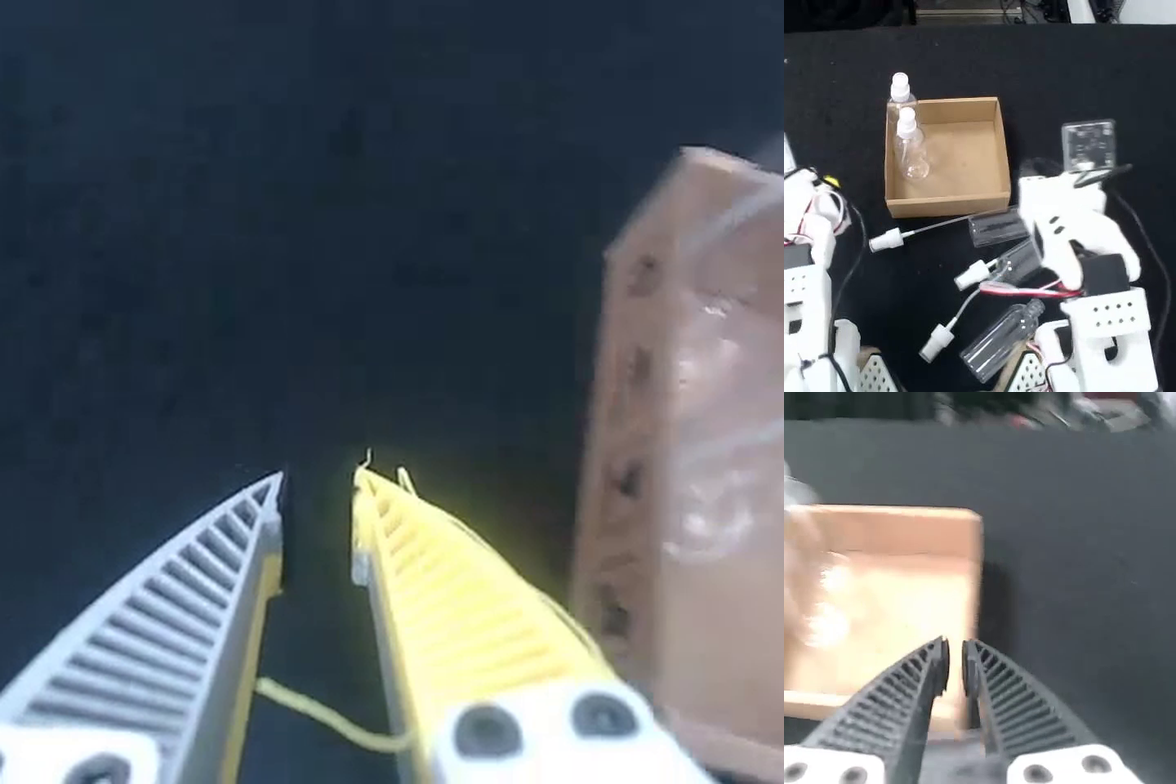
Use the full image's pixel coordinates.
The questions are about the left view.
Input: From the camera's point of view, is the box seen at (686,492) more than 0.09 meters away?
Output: yes
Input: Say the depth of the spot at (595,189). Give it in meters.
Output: 0.261 meters
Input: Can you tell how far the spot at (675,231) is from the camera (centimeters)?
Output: 20.0 centimeters
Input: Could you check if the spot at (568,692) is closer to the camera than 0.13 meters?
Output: yes
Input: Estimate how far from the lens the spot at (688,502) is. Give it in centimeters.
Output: 22.2 centimeters
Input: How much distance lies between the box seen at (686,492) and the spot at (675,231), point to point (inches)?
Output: 3.0 inches
